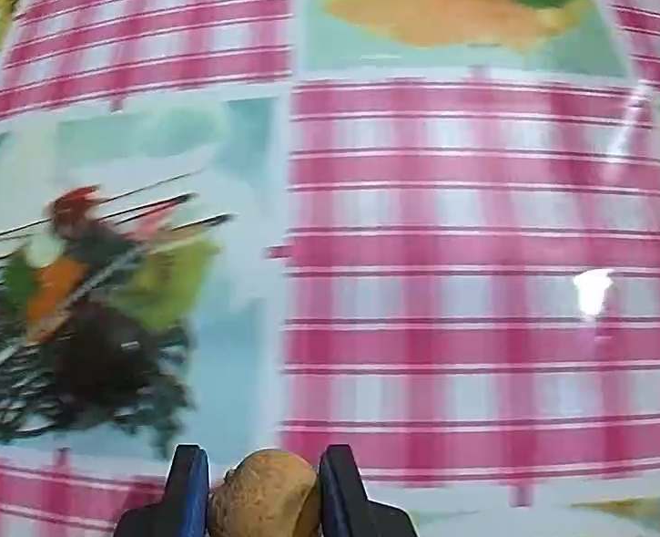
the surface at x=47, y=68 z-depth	19.3 centimetres
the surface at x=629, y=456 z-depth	12.6 centimetres
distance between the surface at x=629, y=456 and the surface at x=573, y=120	10.2 centimetres
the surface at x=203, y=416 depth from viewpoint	13.9 centimetres
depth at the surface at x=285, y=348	14.4 centimetres
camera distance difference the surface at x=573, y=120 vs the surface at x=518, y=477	3.8 centimetres
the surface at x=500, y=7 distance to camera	18.5 centimetres
